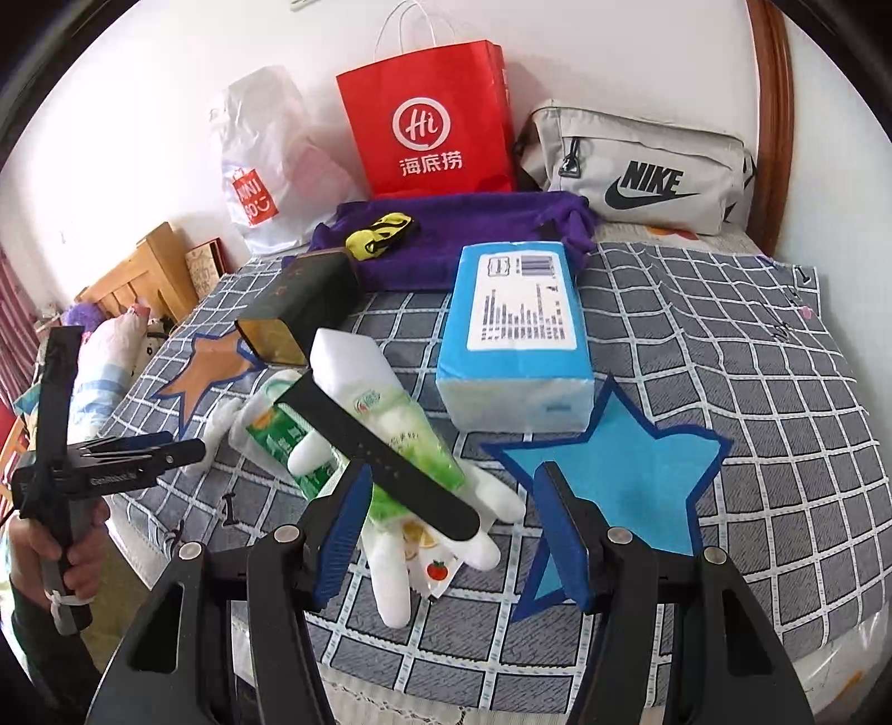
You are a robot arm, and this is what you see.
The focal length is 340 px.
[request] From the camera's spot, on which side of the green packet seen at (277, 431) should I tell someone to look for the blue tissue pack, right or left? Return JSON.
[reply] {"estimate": "right"}
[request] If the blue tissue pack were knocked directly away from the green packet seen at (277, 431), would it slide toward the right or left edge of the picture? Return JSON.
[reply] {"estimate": "right"}
